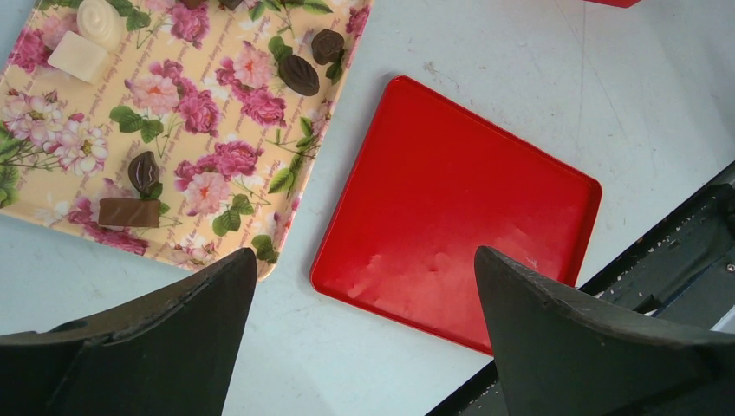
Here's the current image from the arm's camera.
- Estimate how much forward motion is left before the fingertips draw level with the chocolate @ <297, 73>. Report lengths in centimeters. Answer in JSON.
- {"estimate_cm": 18.9}
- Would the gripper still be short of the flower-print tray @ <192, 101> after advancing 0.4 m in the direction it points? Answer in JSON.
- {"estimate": false}
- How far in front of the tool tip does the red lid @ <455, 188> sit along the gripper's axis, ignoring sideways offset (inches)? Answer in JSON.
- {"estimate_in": 6.0}
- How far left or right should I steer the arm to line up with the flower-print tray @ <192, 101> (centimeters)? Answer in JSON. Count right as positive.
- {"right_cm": -13.4}
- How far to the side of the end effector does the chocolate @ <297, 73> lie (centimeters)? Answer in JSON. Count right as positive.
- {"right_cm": -5.4}
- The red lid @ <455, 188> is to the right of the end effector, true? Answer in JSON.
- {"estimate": true}
